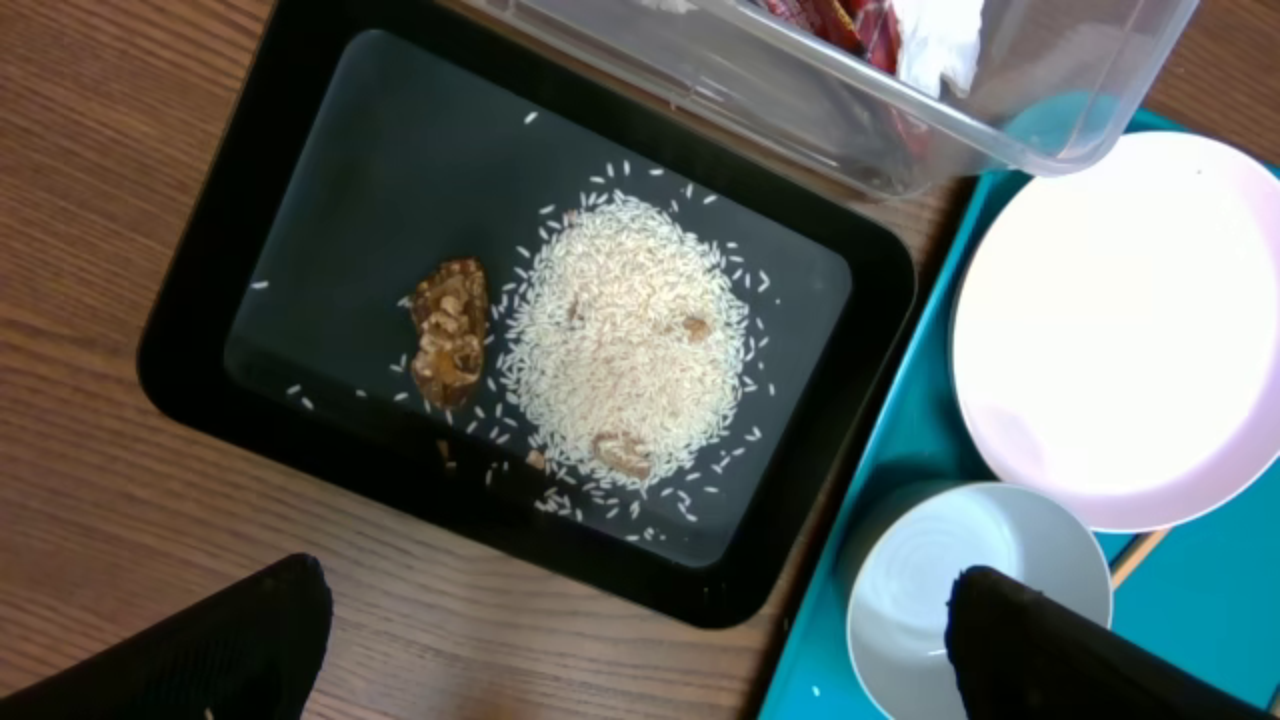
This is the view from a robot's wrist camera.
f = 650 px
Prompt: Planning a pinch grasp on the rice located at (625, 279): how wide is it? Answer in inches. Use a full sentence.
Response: Side to side, the width of the rice located at (625, 279) is about 4.2in.

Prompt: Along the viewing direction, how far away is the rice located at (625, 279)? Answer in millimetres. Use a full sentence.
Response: The rice located at (625, 279) lies at roughly 290mm from the camera.

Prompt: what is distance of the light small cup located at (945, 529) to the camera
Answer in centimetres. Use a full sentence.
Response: The light small cup located at (945, 529) is at a depth of 31.6cm.

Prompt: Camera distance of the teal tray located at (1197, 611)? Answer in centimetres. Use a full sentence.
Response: The teal tray located at (1197, 611) appears at a camera distance of 34.2cm.

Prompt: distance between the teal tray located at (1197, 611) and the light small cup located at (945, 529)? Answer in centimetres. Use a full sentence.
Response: The real-world distance between the teal tray located at (1197, 611) and the light small cup located at (945, 529) is approximately 15.9cm.

